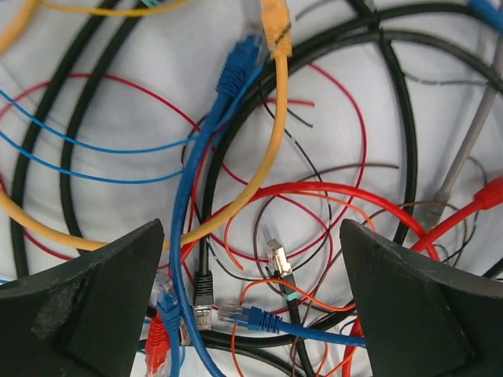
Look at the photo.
Moving a pointer rightward across the image, is the yellow plug near x=275, y=42 reached after the red plug near x=158, y=345?
Options: yes | no

yes

To slide the red plug near x=158, y=345 away from the yellow plug near x=275, y=42, which way do I push it, right or left, from the camera's view?
Options: left | right

left

If objects in the photo were listed from top to bottom, which of the yellow plug near x=275, y=42 or the red plug near x=158, y=345 would come later?
Options: the yellow plug | the red plug

the red plug

If you swept your eyes down from the top edge of the picture, which of the yellow plug near x=275, y=42 or the red plug near x=158, y=345 would you come to first?
Options: the red plug | the yellow plug

the yellow plug

